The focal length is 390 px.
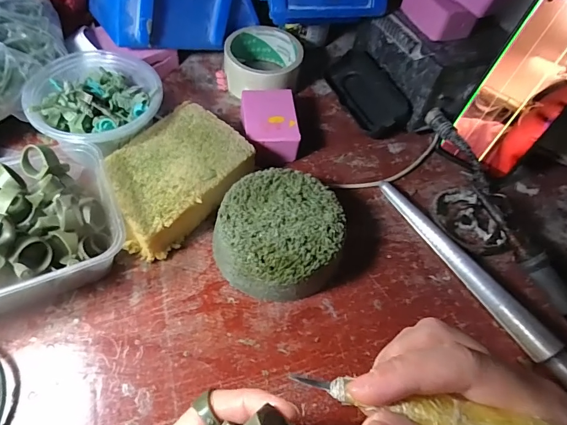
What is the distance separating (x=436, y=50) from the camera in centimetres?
38.3

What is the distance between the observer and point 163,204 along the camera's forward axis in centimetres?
30.6

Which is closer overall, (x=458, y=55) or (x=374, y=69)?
(x=458, y=55)

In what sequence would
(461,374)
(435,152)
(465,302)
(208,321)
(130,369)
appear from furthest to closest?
1. (435,152)
2. (465,302)
3. (208,321)
4. (130,369)
5. (461,374)

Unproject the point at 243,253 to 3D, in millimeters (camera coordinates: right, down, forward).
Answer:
(-30, 31, 293)

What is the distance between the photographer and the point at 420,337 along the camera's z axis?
0.196 m

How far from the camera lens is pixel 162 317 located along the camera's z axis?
0.972 ft

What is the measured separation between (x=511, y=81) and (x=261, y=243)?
271 millimetres

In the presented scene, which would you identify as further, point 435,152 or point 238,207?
point 435,152

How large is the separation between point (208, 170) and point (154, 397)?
0.178m

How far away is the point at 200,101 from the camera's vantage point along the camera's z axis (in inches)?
17.11

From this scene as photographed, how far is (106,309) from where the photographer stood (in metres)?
0.294

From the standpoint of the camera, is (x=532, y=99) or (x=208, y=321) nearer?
(x=208, y=321)

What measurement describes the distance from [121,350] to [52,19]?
32.6cm

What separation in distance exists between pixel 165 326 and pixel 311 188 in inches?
6.35

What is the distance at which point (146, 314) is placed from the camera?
0.972 ft

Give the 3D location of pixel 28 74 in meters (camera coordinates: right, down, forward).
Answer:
(-0.223, -0.120, 0.322)

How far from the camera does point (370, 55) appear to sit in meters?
0.448

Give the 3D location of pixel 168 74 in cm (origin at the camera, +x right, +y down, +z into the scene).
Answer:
(-13.5, -16.2, 44.7)

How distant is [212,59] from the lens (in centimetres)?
48.0

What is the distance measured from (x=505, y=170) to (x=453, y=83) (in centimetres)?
10.0

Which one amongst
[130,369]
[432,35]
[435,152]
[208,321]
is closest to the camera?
[130,369]

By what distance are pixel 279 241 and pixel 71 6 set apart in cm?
34.9
